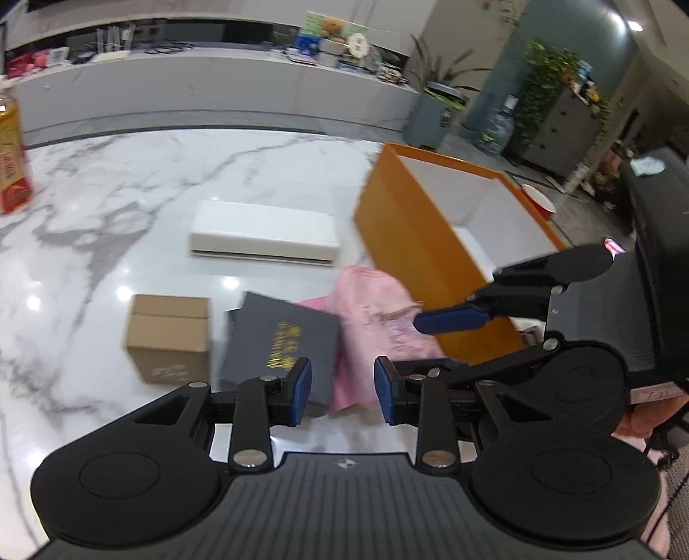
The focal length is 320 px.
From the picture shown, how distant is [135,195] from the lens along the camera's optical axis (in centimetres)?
32.7

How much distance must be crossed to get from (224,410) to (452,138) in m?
2.685

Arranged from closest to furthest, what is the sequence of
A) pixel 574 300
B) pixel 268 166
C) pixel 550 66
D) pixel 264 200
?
pixel 574 300, pixel 264 200, pixel 268 166, pixel 550 66

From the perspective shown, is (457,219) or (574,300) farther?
(457,219)

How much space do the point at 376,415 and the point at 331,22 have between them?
1.951 metres

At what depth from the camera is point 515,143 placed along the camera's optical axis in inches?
94.09

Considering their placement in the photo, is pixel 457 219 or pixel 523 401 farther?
pixel 457 219

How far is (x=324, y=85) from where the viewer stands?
4.968 ft

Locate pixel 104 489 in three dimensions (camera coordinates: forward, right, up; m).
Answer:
(0.039, -0.047, -0.039)

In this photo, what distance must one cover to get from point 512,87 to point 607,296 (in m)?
2.865

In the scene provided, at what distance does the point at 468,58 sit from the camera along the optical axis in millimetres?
1780

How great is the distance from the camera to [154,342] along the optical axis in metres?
0.177

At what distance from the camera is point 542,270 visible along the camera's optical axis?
0.561 ft

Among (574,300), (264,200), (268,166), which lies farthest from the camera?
(268,166)

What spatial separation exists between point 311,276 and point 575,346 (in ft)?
0.861

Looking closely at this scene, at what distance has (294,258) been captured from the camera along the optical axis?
0.342 m

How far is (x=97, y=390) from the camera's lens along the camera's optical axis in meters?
0.187

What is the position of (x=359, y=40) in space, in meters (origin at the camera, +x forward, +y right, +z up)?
(1.496, 0.086, 1.468)

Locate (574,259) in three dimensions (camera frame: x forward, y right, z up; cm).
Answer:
(15.6, 13.7, 1.6)

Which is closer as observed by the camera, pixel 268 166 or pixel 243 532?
pixel 243 532

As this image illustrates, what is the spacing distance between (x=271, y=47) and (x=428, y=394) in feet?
6.650

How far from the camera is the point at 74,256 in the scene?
24.6 centimetres

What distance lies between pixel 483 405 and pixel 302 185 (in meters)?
0.412
